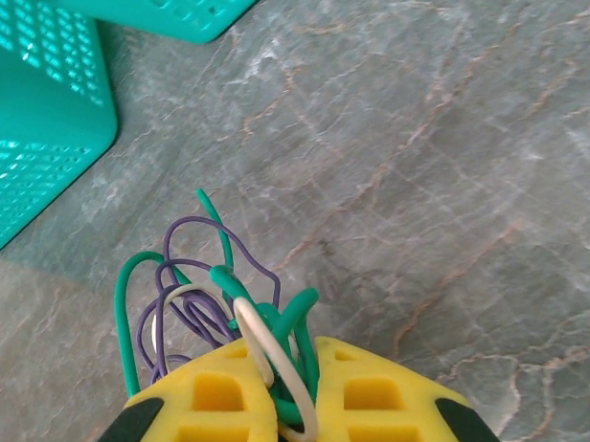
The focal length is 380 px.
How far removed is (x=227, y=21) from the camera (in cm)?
19.2

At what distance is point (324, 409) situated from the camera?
0.062m

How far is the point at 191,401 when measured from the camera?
0.065 metres

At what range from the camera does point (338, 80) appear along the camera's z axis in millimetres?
163

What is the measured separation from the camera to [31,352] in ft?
0.878

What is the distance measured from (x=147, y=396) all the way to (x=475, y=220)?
113mm

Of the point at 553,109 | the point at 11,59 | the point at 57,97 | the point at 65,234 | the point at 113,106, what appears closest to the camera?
the point at 553,109

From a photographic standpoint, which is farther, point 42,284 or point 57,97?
point 42,284

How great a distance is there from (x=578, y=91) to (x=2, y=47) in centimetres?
23.5

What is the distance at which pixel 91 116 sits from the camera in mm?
219

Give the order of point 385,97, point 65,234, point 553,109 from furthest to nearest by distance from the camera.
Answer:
point 65,234
point 385,97
point 553,109

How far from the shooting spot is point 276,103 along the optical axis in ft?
0.589

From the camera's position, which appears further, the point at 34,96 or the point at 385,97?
the point at 34,96

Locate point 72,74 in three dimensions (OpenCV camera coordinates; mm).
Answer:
(-129, -85, 214)

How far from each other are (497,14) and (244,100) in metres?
0.115

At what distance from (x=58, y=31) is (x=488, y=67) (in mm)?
232

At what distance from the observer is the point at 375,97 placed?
15.3 centimetres

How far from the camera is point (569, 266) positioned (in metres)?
0.113

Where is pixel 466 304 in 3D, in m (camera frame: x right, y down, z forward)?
(0.058, 0.028, 0.127)

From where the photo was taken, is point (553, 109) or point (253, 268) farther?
point (253, 268)

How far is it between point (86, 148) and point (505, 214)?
22.9cm

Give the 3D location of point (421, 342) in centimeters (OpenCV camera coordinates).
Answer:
(4.5, 4.3, 13.2)

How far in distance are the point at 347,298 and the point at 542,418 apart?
0.234 feet
